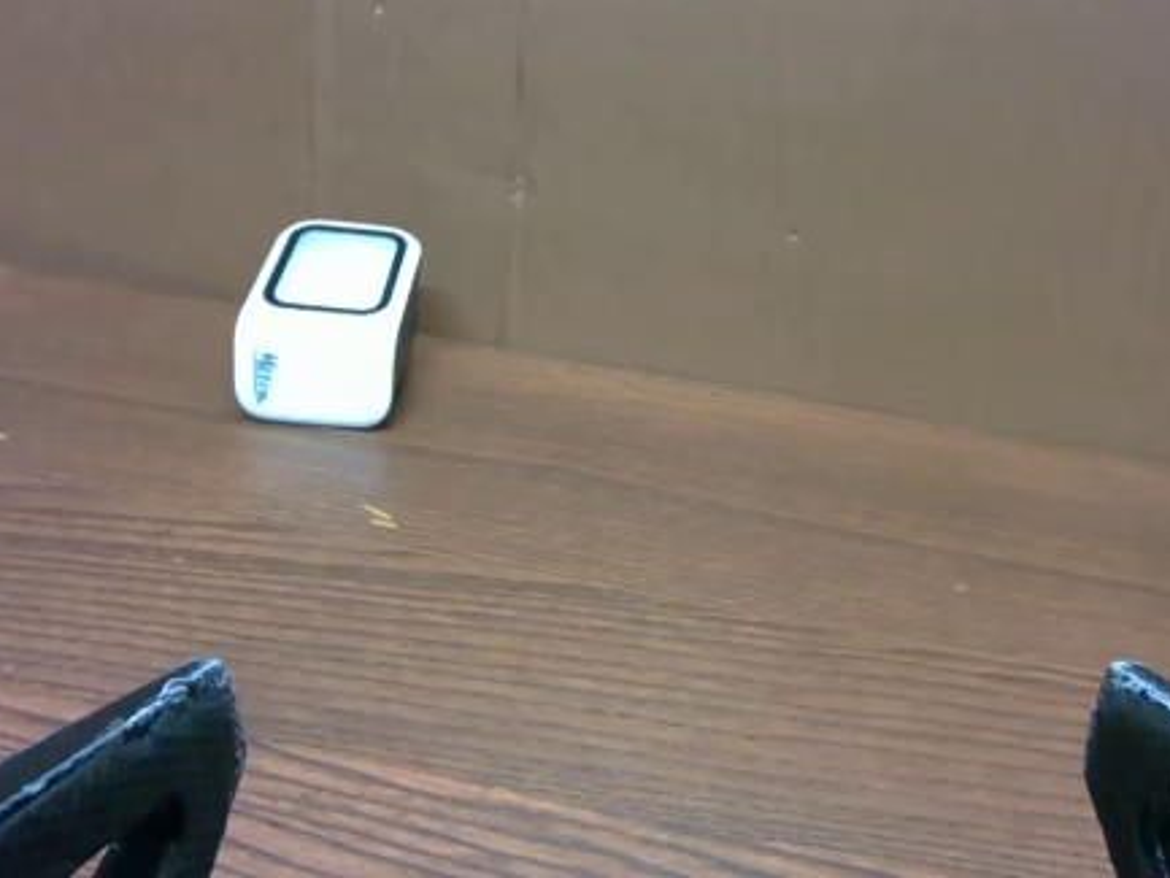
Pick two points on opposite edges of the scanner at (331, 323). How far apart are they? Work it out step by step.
Real size ≈ 9.6 cm
Endpoints: (238, 312), (410, 334)
Size in the image = √((410 - 238)² + (334 - 312)²) = 173 px
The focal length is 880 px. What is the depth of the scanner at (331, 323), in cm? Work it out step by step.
Distance = focal length · real size / size in the image = 880 · 9.6 / 173 = 48.8 cm
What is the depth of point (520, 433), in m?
0.537
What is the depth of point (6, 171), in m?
0.663
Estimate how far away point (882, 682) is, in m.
0.377
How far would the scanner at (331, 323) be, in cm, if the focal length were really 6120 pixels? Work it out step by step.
Distance = focal length · real size / size in the image = 6120 · 9.6 / 173 = 339.6 cm
